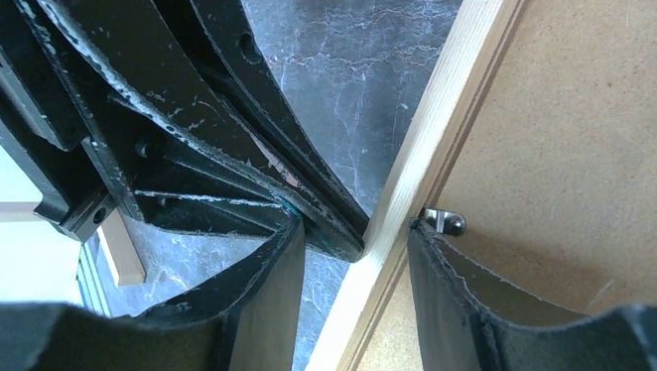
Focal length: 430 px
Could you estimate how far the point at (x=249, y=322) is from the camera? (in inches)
2.9
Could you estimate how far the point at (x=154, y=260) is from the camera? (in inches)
15.9
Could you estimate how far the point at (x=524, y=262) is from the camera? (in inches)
4.8
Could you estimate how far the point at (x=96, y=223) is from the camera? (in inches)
6.0
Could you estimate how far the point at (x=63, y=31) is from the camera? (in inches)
3.5
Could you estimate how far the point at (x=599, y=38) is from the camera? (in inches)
4.2
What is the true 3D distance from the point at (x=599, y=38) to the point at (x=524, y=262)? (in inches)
2.6
